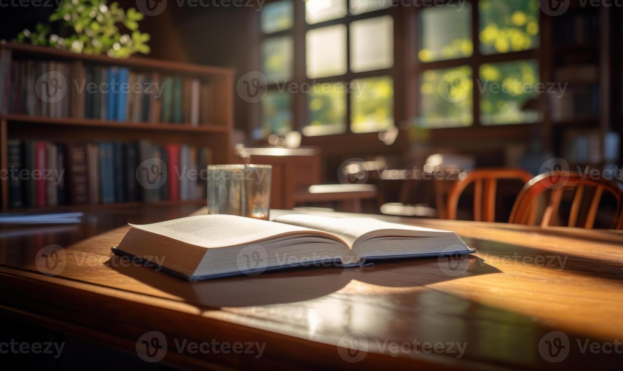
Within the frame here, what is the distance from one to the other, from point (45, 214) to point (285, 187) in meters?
1.25

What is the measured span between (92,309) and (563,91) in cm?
490

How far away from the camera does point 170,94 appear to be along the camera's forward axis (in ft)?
8.80

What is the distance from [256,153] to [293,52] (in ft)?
14.9

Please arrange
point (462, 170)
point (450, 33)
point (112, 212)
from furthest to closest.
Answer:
point (450, 33)
point (462, 170)
point (112, 212)

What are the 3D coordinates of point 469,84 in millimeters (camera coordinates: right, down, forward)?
(1676, -1070, 5336)

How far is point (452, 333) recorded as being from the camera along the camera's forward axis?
370 millimetres

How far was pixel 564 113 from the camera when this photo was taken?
455 centimetres

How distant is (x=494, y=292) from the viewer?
1.66ft

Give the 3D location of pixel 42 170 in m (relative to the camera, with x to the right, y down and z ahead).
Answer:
(-1.18, -0.07, 2.20)

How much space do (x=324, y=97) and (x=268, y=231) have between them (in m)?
6.00

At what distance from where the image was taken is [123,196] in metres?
2.43

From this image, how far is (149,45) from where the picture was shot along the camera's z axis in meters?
6.91

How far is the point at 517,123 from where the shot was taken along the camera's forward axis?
5.05m

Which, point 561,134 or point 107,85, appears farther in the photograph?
point 561,134

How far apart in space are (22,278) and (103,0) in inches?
93.6

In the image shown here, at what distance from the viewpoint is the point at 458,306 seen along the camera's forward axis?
45cm

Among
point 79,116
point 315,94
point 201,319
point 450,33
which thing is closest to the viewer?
point 201,319

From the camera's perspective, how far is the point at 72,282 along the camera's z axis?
0.53 metres

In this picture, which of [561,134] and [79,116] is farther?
[561,134]

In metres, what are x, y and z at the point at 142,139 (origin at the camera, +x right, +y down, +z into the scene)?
(-0.93, -0.25, 2.78)

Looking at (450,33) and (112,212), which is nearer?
(112,212)

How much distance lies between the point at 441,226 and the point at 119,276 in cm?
72
